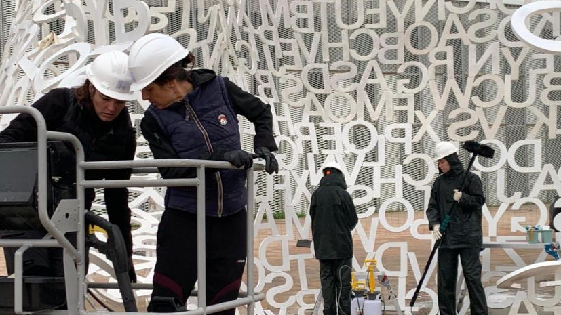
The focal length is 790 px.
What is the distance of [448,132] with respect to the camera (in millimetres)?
8678

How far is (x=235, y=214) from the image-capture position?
3.98m

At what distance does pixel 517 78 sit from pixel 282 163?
272 centimetres

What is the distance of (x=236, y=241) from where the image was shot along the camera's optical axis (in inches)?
157

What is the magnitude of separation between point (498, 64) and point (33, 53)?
4.90 metres

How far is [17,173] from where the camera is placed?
3312 mm

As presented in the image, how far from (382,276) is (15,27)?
14.7 feet

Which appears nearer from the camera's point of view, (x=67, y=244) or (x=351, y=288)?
(x=67, y=244)

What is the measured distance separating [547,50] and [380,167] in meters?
3.51

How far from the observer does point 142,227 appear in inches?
316

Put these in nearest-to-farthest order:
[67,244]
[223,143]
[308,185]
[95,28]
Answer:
[67,244]
[223,143]
[95,28]
[308,185]

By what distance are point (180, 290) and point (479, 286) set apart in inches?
200

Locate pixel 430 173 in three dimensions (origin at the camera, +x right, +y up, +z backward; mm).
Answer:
(1694, -176, -8915)

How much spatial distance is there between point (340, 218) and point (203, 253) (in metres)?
5.15

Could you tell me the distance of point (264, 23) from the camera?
8701mm

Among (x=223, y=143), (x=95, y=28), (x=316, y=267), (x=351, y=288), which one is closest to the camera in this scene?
(x=223, y=143)

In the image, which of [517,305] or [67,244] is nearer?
[67,244]

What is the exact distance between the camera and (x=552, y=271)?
5018mm

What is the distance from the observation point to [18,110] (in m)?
3.26

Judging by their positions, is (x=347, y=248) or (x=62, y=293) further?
(x=347, y=248)

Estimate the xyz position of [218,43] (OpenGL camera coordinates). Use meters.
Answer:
(-0.67, 1.24, -8.59)

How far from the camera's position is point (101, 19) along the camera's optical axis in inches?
277

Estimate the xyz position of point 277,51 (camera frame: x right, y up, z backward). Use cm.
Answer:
(-4, 116, -868)
